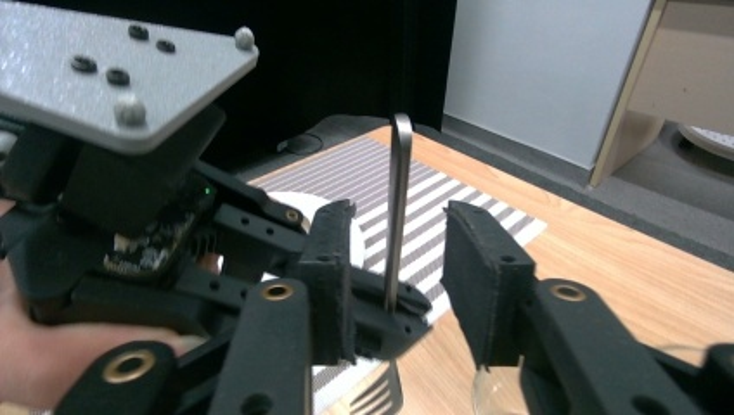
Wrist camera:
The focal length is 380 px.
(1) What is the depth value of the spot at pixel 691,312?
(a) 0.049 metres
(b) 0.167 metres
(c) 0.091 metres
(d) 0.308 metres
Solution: d
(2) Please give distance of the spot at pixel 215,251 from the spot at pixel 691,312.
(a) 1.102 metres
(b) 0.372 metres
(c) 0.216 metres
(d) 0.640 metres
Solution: b
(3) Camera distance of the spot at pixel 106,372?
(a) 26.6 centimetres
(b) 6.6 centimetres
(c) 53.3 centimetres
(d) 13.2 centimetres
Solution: b
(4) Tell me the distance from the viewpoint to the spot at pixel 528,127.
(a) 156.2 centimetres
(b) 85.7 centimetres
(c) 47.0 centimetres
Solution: a
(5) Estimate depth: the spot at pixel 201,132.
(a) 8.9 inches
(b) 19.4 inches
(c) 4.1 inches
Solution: c
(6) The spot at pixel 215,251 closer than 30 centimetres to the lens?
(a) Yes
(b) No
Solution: a
